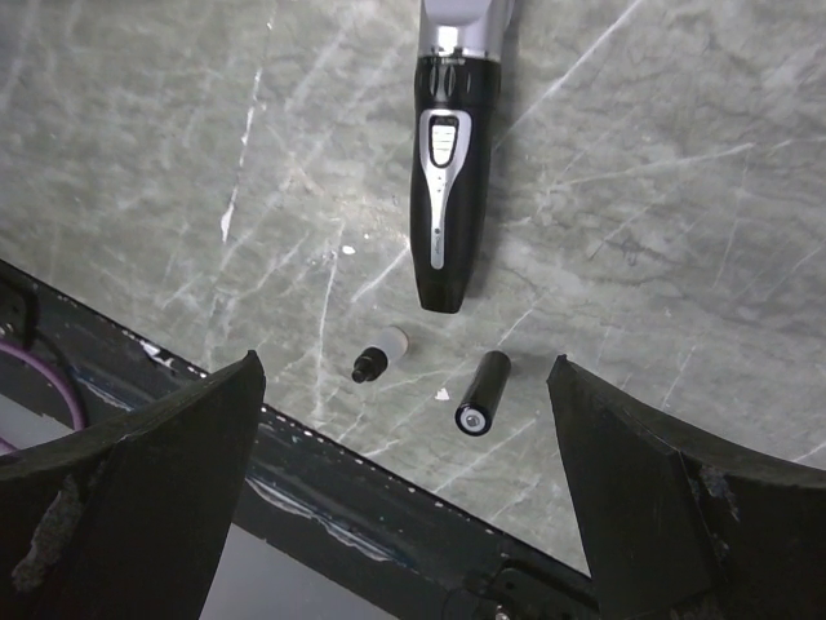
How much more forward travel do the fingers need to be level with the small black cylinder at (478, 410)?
Around 0.035 m.
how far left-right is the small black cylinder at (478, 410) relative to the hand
Right by 0.031 m.
